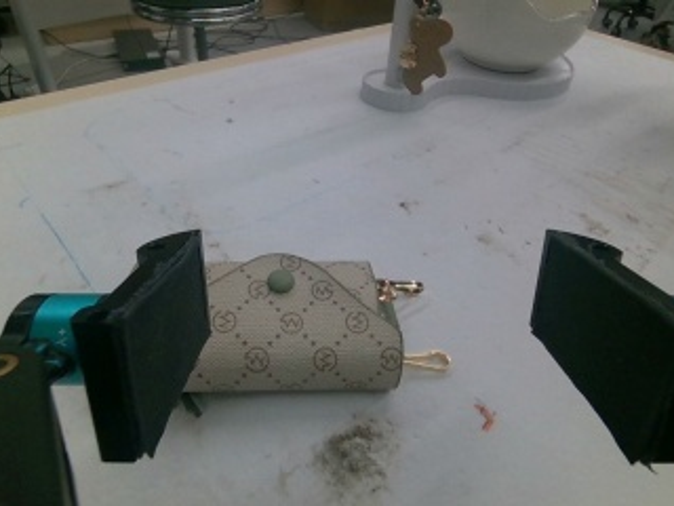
Q1. What distance separates the pouch at <306, 338> from the camera? Measure in inches.
A1. 6.6 inches

Q2. what's the real distance the pouch at <306, 338> to point <228, 213>
Measure in inches.
A2. 4.7 inches

Q3. If you measured straight from point <618, 222> to point <228, 361> with a ruler, what would you get? Measure in inches.
A3. 10.1 inches

